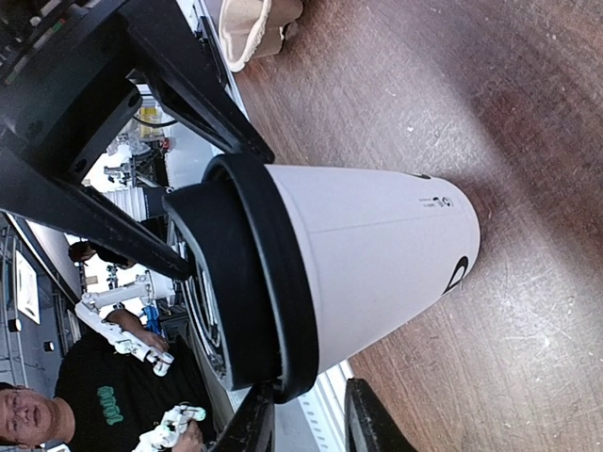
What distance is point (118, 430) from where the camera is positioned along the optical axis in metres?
0.679

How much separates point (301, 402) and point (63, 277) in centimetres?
491.3

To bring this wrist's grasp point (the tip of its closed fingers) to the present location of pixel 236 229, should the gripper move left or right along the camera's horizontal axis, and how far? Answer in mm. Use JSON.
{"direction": "left", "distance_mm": 19}

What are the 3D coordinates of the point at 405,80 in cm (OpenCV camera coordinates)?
(5.6, -8.1, 16.2)

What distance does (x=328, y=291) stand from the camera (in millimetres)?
78

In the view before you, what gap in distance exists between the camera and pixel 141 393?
0.780 meters

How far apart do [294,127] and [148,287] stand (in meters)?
0.920

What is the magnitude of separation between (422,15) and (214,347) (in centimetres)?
18.6

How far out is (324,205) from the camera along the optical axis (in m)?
0.087

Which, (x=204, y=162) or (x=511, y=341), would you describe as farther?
(x=204, y=162)

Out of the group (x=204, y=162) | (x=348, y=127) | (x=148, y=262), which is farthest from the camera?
(x=204, y=162)

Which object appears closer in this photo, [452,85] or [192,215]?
[192,215]

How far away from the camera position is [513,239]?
0.409ft

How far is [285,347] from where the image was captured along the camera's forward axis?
2.85 inches

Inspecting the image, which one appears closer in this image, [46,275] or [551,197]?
[551,197]

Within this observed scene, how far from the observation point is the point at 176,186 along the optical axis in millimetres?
785

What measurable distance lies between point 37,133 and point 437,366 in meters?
0.226

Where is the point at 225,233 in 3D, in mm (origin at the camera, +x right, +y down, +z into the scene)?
(-20, 2, 76)

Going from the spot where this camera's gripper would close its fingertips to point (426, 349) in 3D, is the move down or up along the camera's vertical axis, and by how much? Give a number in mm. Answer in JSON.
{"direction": "down", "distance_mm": 23}

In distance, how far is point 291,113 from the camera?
0.882 ft

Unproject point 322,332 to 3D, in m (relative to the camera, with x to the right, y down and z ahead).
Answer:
(0.004, 0.028, 0.078)

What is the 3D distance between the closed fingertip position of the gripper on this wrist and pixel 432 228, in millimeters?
71

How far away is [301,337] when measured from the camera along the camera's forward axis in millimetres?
74

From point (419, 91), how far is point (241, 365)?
156 mm

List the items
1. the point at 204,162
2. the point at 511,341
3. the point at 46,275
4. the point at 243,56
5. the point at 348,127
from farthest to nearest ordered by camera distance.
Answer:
the point at 46,275 > the point at 204,162 > the point at 243,56 > the point at 348,127 > the point at 511,341

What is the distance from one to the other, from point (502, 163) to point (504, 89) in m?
0.034

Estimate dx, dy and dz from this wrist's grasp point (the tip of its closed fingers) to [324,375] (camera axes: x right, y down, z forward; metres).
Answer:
(0.016, 0.090, 0.190)
